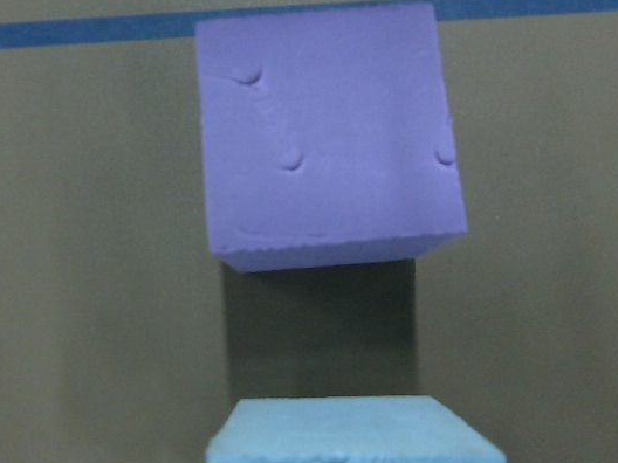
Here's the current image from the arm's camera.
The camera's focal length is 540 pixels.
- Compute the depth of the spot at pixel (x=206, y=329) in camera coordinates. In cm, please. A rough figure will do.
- 18 cm
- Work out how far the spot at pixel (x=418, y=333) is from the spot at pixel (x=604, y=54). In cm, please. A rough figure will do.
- 13 cm
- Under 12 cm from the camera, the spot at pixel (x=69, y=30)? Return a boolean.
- False
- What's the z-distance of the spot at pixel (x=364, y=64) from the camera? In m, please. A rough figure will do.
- 0.13 m
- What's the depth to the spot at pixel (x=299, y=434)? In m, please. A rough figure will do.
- 0.12 m
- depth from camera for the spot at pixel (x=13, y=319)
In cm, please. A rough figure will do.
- 18 cm
